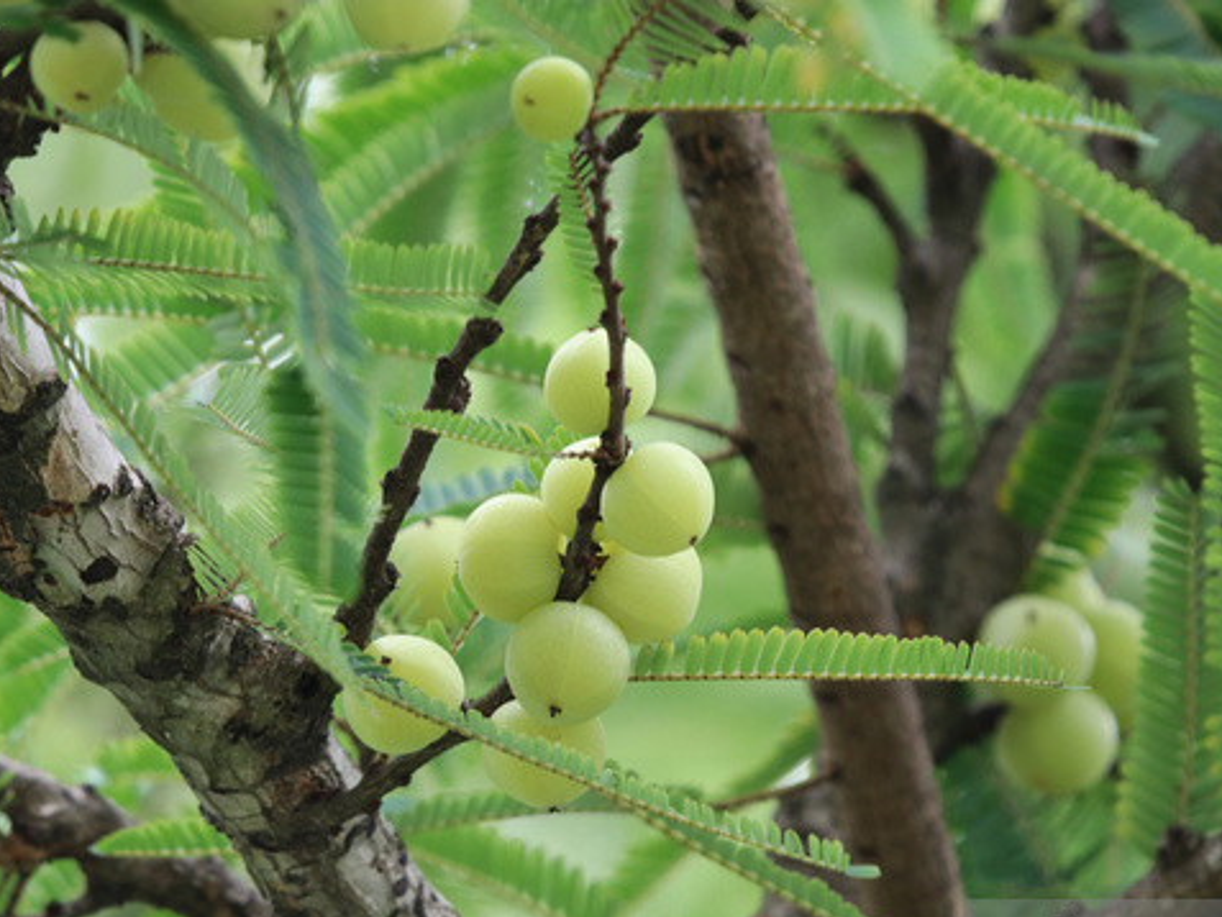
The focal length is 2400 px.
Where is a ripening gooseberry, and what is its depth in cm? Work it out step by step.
Pixel: (511, 557)
Edge pixels: (508, 621), (513, 495)
Apparent size = sqrt((513 - 508)**2 + (621 - 495)**2) = 126 px
Real size ~ 2.2 cm
Depth = focal length * real size / apparent size = 2400 * 2.2 / 126 = 41.9 cm
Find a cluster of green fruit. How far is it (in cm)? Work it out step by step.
Pixel: (529, 580)
Edge pixels: (416, 749), (651, 365)
Apparent size = sqrt((651 - 416)**2 + (749 - 365)**2) = 450 px
Real size ~ 8.0 cm
Depth = focal length * real size / apparent size = 2400 * 8.0 / 450 = 42.7 cm
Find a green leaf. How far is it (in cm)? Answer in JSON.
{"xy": [1164, 239], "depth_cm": 40.2}
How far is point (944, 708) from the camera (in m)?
0.774
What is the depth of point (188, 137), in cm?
39.5
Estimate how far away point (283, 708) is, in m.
0.445
